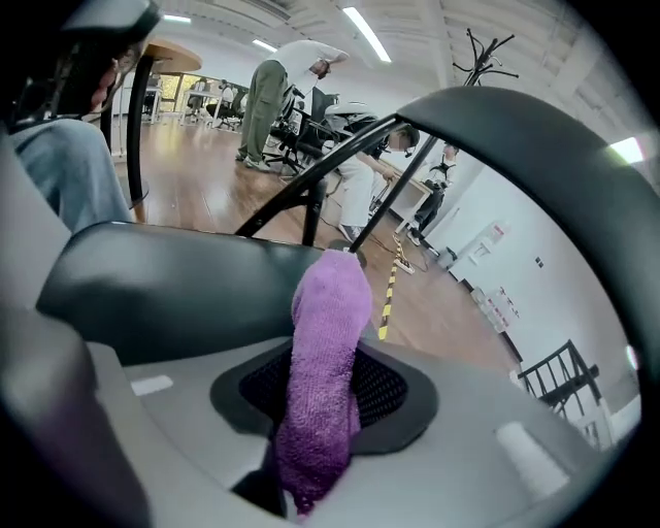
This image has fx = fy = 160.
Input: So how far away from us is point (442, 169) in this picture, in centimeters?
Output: Somewhere near 171 centimeters.
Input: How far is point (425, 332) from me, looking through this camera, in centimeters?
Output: It's about 86 centimeters away.
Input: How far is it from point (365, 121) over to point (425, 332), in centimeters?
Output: approx 158 centimeters
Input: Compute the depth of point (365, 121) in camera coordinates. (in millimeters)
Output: The camera is 938 millimeters from point (365, 121).
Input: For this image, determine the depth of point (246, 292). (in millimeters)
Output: 136 millimeters from the camera.
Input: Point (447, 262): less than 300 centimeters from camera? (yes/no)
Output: Yes.
